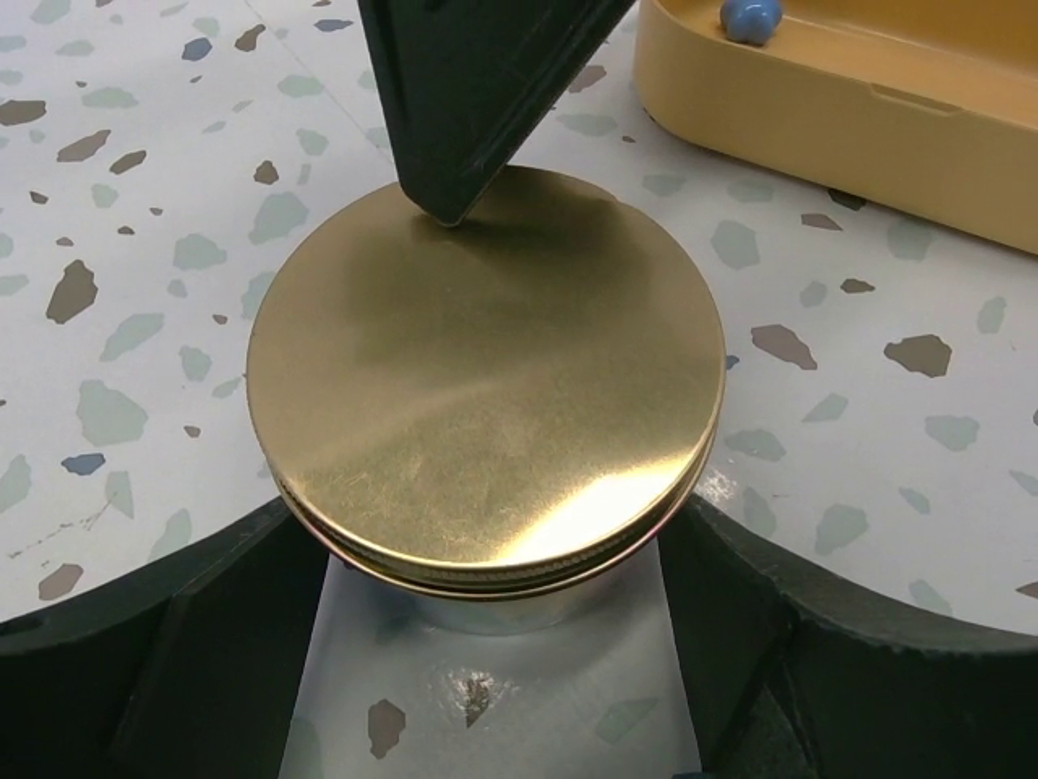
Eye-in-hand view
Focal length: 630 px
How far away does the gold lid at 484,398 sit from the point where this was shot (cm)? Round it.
10
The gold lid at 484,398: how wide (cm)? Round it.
8
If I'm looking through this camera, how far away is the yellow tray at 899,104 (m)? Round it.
0.18
